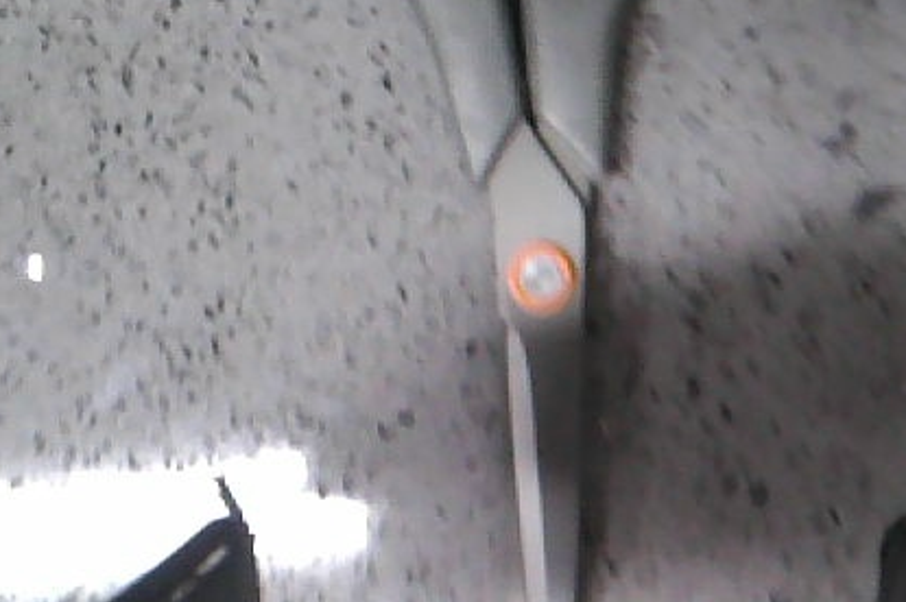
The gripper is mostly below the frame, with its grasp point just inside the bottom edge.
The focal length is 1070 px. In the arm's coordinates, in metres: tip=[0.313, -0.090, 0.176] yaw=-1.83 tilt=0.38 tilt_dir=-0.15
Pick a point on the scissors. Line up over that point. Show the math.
Scissors: pixel (527, 57)
Where the gripper would land: (600, 494)
Error right in the image ≈ -0.009 m
Error up in the image ≈ 0.073 m
Image right, in the arm's axes = (cos(yaw), sin(yaw)) = (cos(-1.83), sin(-1.83)) = (-0.256, -0.967)
Image up, in the arm's axes = (-sin(yaw), cos(yaw)) = (0.967, -0.256)
Move = error right × image right + error up × image up = -0.009 × (-0.256, -0.967) + 0.073 × (0.967, -0.256) = (0.073, -0.010) m
Target = tip + move = (0.313, -0.090) + (0.073, -0.010) = (0.386, -0.100) m
Length of the move = √(0.073² + (-0.010)²) = 0.074 m
Lined up to begin with (within 0.02 m)? 0.074 ≥ 0.02, so no
